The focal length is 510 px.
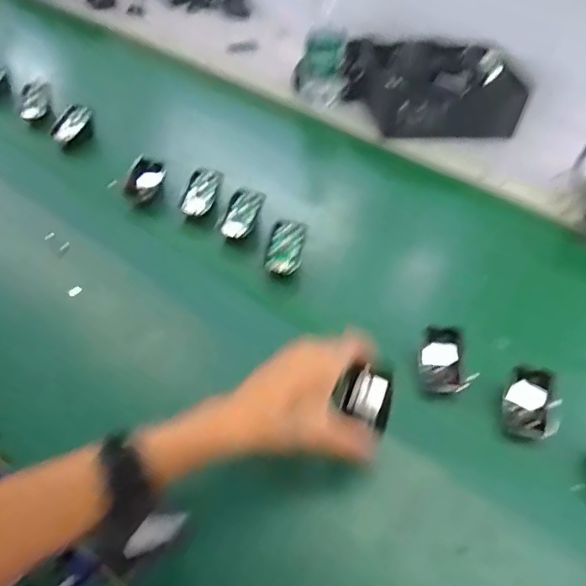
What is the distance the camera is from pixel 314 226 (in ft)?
3.475

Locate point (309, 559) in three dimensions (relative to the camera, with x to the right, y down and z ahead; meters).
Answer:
(0.016, 0.251, 0.469)

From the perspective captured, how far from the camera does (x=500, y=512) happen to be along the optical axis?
468 mm

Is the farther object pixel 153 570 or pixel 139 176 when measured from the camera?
pixel 139 176

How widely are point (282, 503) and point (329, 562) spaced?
70 mm

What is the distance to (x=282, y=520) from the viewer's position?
1.546ft

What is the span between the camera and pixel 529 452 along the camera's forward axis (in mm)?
494

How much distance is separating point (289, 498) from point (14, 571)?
0.756 ft

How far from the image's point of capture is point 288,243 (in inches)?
24.82

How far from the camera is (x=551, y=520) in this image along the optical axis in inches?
17.97

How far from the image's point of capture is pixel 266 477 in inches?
18.53

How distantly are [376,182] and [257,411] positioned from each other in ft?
2.606

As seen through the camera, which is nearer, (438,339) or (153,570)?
(153,570)

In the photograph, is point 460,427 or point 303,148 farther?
point 303,148

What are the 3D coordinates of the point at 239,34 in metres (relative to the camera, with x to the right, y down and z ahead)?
(-0.128, -0.616, 1.226)

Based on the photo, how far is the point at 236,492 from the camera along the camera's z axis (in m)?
0.460

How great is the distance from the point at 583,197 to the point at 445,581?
52.9cm

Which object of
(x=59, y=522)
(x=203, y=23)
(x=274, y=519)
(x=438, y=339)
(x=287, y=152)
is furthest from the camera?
(x=203, y=23)

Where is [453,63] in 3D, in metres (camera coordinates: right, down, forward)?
(0.268, -0.383, 0.860)

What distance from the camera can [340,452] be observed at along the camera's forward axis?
411mm

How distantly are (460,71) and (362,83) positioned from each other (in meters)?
0.163

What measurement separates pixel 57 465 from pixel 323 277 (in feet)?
2.631

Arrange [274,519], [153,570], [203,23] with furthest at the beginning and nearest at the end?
[203,23] > [274,519] > [153,570]
